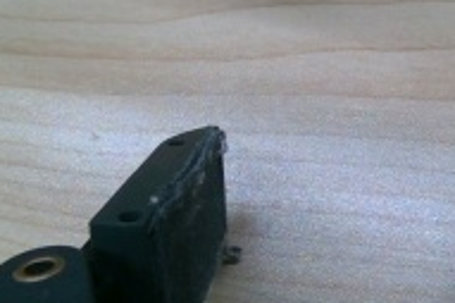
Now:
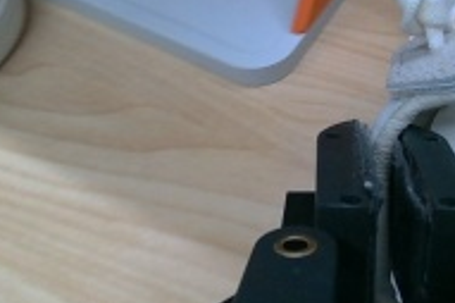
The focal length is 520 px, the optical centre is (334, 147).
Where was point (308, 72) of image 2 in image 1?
out of view
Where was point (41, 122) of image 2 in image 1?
out of view
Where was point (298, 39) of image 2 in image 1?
out of view
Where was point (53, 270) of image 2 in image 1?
out of view
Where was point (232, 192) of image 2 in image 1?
out of view
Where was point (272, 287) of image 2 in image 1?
on the gripper
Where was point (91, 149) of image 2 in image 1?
out of view
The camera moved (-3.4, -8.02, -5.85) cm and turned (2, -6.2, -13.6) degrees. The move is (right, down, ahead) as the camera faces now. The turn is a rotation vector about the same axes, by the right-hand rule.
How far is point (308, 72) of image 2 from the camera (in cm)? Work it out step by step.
Same point in image 1: out of view, so can't triangulate
Depth ≈ 24.3 cm
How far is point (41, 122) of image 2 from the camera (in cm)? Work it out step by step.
Same point in image 1: out of view, so can't triangulate
Depth ≈ 22.6 cm
